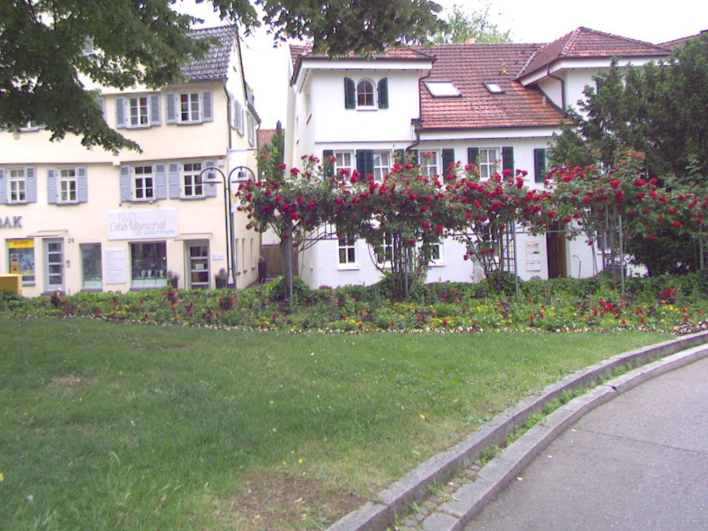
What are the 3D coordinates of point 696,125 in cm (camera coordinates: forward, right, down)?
(1509, 750, -304)

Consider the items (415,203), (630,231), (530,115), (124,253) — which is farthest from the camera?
(530,115)

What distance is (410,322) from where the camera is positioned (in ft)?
30.5

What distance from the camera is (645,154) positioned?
12953 millimetres

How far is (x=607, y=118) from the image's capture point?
15207 mm

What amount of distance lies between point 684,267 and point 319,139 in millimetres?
10893

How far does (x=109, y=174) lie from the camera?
20933 millimetres

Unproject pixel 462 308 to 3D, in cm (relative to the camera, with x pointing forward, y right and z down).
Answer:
(1067, 173, 67)

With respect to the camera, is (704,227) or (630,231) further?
(630,231)

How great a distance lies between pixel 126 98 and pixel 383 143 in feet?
29.9

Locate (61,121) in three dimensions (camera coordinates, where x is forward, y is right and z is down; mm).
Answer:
(9894, -4998, -2372)

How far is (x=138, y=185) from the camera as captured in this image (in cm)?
2272

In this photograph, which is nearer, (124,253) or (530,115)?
(124,253)

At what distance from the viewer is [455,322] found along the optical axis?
9.48 meters

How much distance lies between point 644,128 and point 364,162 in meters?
8.76

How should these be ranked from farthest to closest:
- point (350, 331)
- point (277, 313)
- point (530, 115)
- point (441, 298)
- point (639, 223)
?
point (530, 115) → point (639, 223) → point (441, 298) → point (277, 313) → point (350, 331)

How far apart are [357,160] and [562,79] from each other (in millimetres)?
8420

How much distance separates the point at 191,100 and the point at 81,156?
4442 mm

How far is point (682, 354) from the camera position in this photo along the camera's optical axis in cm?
882

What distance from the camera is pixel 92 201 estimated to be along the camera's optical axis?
68.8 feet

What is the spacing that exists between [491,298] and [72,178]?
16.0 metres

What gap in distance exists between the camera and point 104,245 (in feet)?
69.0

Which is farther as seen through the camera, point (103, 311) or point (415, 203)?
point (415, 203)
